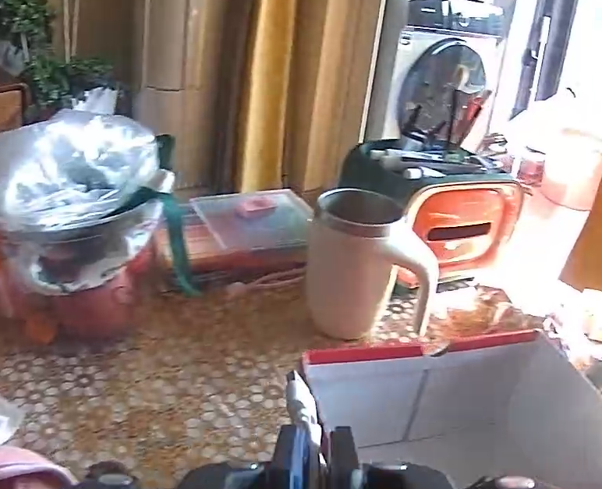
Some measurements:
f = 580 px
Find the distance between the spot at <77, 15> and the spot at <222, 67>. Give it in inches. Return JSON.

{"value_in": 19.4}

Locate any box and estimate the distance from the camera (inches). Return JSON.

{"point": [490, 395], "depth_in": 18.4}

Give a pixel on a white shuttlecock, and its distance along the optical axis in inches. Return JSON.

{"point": null, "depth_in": null}

